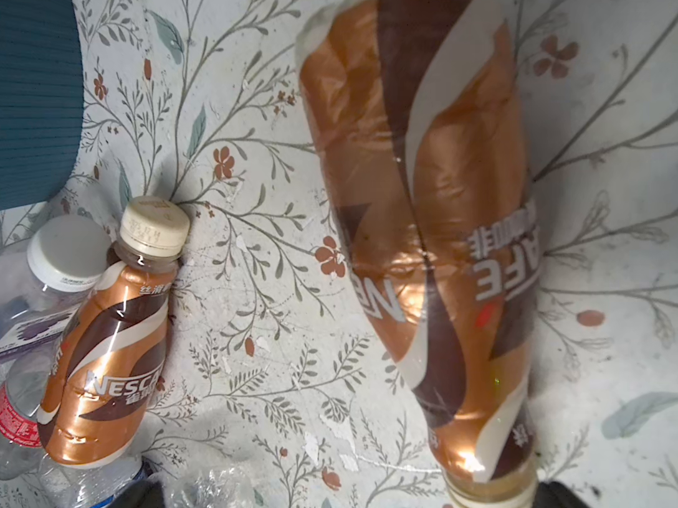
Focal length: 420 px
how long the brown-labelled bottle @ column 114, row 345 is? In cm, please. Answer in a sentence. The maximum extent of the brown-labelled bottle @ column 114, row 345 is roughly 16.3cm.
Work out how far the brown-labelled bottle @ column 114, row 345 is from the camera's viewpoint. In cm, please. Answer in a sentence. From the lens, the brown-labelled bottle @ column 114, row 345 is about 22.9cm away.
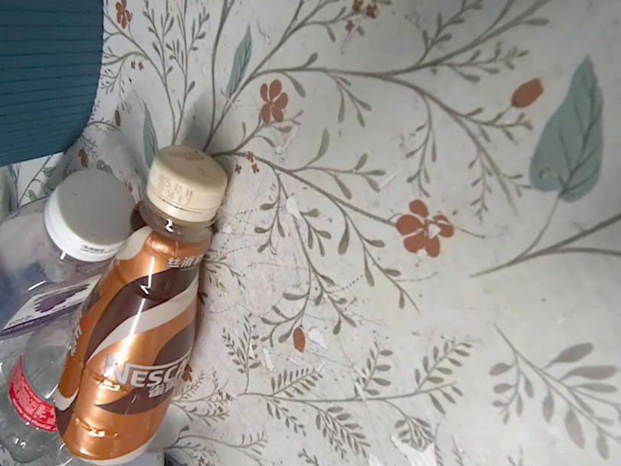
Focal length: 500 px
Work out how far the brown-labelled bottle @ column 127, row 360 is from the camera's viewpoint. In cm, please. Answer in a sentence. From the lens, the brown-labelled bottle @ column 127, row 360 is about 23.2cm away.
